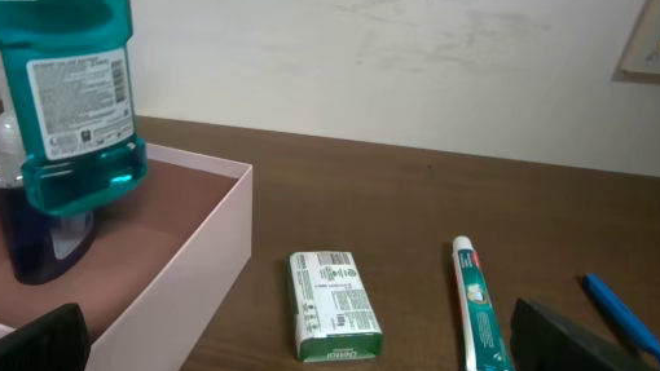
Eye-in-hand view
Input: What gripper opening do I need for the green-and-white carton at [337, 325]?
[a] 2.6 cm [b] 5.3 cm
Output: [b] 5.3 cm
Input: Distance of the green-and-white carton at [337, 325] from the lens?
[a] 12.8 cm [b] 28.1 cm
Output: [b] 28.1 cm
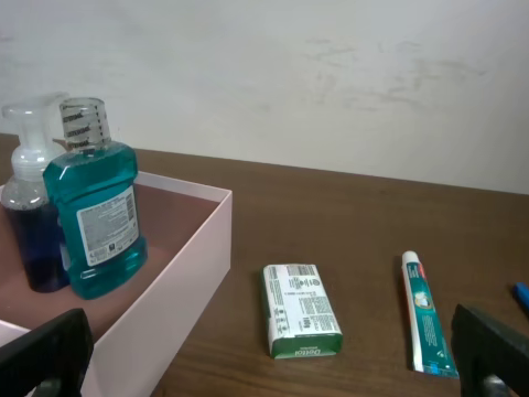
Input: Distance of the green-and-white carton at [303, 326] from the lens?
[a] 28.1 cm [b] 15.4 cm
Output: [a] 28.1 cm
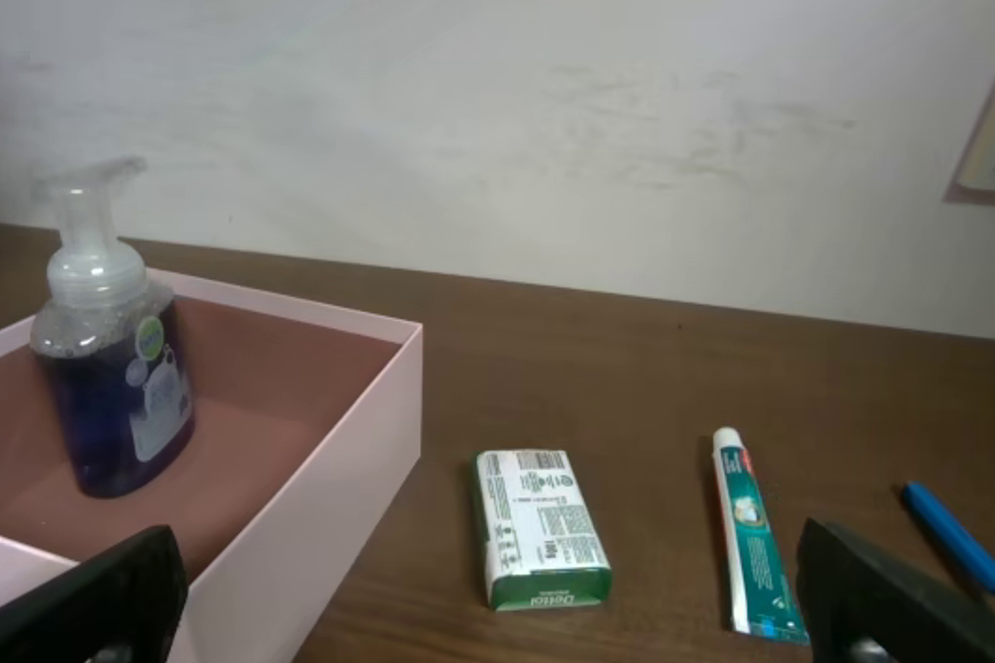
Input: Distance of the bottle at [102, 331] from the lens?
[a] 14.2 cm [b] 29.5 cm
Output: [b] 29.5 cm
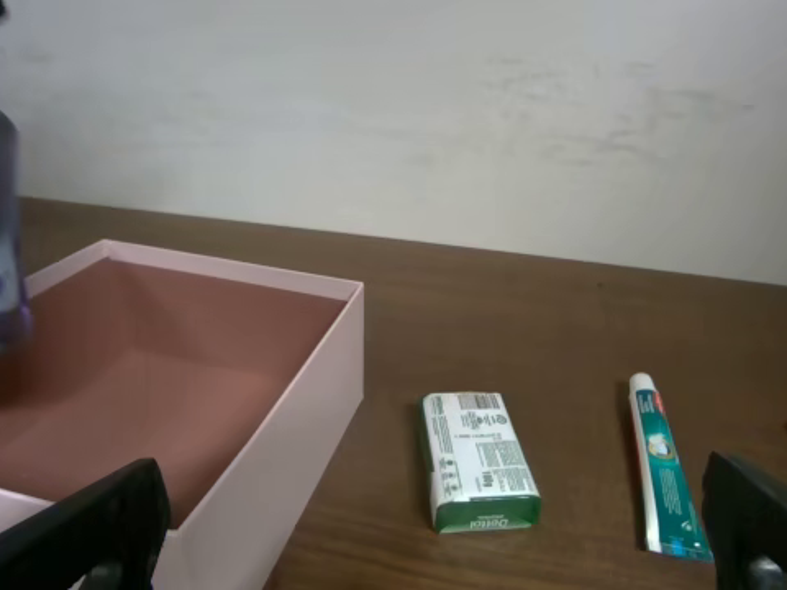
Input: Distance of the green-and-white carton at [482, 484] from the lens?
[a] 2.9 cm [b] 6.2 cm [c] 13.2 cm [d] 28.2 cm
Output: [d] 28.2 cm
